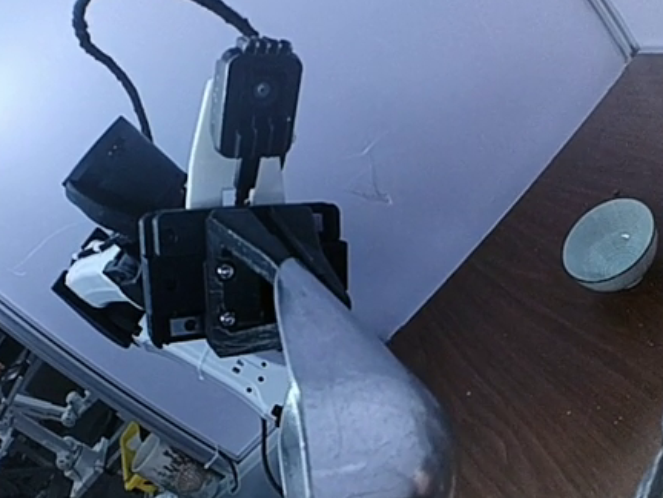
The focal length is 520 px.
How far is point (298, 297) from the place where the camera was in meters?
0.132

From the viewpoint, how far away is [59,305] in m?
0.696

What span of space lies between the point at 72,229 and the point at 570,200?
27.23 inches

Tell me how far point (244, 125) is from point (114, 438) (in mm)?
1338

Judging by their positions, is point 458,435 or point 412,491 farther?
point 458,435

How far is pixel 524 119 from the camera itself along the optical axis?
30.75 inches

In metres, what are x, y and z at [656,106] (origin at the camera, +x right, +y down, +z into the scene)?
(0.469, -0.204, 0.634)

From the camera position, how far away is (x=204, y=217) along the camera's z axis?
224 mm

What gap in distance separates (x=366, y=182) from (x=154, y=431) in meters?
0.519

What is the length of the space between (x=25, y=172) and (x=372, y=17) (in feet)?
1.741

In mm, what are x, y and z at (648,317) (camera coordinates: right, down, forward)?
(322, 68, 459)

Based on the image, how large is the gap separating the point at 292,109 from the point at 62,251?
57.9 centimetres

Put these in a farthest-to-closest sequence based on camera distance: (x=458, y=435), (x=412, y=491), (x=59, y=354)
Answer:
1. (x=59, y=354)
2. (x=458, y=435)
3. (x=412, y=491)

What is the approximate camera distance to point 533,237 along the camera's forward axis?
0.683 metres

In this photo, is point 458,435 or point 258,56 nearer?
point 258,56

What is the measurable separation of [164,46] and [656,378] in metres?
0.680

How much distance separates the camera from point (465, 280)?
73.8cm

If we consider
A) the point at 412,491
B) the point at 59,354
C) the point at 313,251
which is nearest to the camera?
the point at 412,491

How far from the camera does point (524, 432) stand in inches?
19.29

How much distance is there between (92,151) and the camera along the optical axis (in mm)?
268

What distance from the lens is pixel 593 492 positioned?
1.267ft

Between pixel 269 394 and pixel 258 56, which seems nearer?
pixel 258 56

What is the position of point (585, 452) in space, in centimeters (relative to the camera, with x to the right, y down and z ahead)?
(23.8, 18.7, 42.1)
